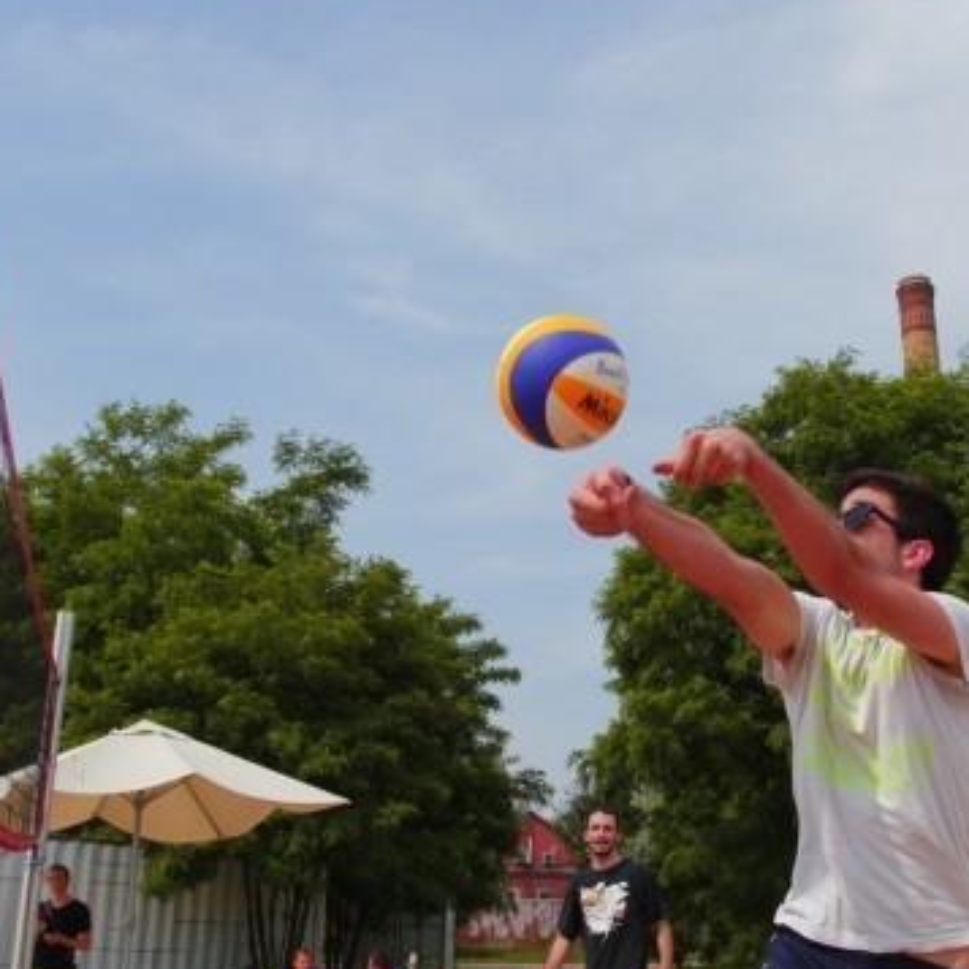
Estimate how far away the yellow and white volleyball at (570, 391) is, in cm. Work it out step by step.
Edges: (561, 313), (561, 452)
Physical span ≈ 24.5 cm
Span in pixels = 452 - 313 = 139 px
Focal length ≈ 1360 px
Distance from the camera = focal length · physical span / span in pixels = 1360 · 24.5 / 139 = 239.7 cm
